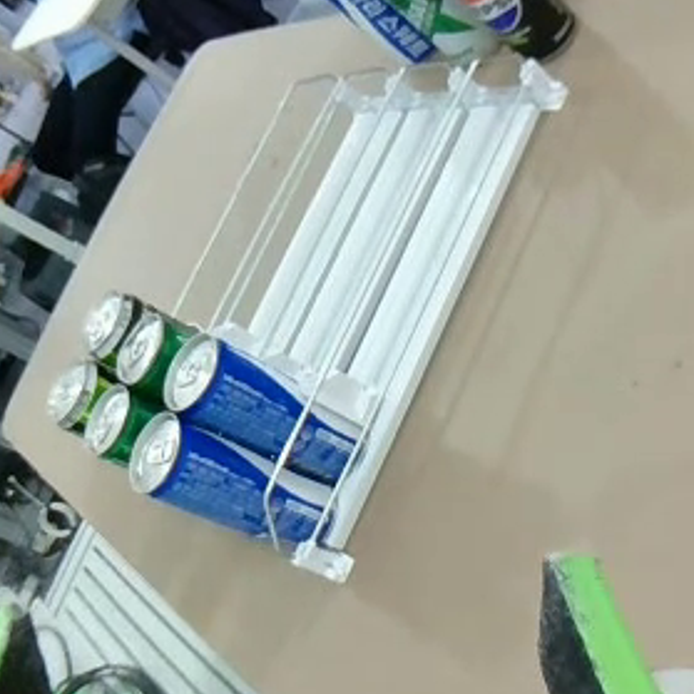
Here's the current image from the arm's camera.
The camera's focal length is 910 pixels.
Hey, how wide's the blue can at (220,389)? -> about 47mm
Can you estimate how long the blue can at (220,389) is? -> about 131mm
